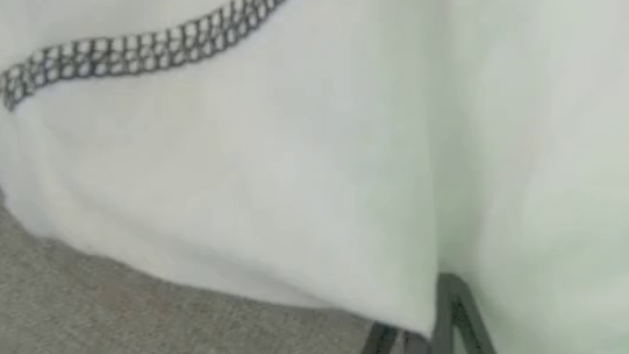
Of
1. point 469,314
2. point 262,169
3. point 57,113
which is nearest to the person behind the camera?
point 469,314

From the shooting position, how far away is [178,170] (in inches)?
4.99

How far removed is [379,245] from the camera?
0.105m

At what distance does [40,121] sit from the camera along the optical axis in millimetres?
143

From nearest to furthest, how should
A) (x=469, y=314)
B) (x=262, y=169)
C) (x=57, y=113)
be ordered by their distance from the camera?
(x=469, y=314)
(x=262, y=169)
(x=57, y=113)

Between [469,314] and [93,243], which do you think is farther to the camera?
[93,243]

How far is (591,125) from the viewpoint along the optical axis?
10.2 centimetres

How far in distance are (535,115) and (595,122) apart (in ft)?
0.037

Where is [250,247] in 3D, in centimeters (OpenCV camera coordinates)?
(-1.2, 1.4, 11.4)

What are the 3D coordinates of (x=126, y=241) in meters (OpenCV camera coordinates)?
(-0.039, 0.014, 0.130)

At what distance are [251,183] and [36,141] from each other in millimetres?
54

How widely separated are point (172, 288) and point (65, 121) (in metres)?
0.044

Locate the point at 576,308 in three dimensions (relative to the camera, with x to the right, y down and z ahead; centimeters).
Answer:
(4.8, 2.4, 9.8)

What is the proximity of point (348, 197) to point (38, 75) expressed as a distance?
7.9 centimetres

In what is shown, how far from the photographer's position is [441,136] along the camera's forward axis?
0.112 metres

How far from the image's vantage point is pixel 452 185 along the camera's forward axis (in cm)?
11.0

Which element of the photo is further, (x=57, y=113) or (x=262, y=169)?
(x=57, y=113)

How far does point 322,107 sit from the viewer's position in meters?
0.115

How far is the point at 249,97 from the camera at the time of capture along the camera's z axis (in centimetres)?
12.2

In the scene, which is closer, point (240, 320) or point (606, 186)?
point (606, 186)

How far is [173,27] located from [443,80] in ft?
0.193

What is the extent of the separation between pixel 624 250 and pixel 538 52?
0.041m

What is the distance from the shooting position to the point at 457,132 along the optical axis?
11.1 centimetres
